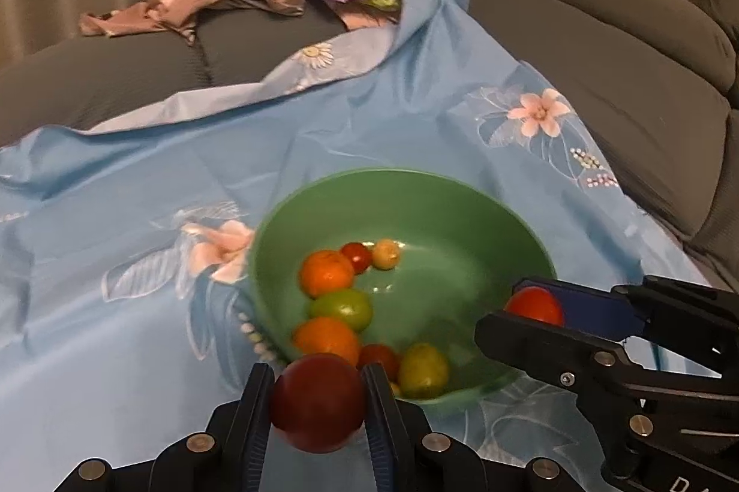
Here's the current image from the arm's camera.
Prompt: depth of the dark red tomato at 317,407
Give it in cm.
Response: approx. 9.8 cm

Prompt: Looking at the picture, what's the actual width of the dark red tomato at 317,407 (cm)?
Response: approx. 2.7 cm

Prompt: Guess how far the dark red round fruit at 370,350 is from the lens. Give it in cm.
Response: approx. 23.7 cm

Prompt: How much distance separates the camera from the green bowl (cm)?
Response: approx. 30.2 cm

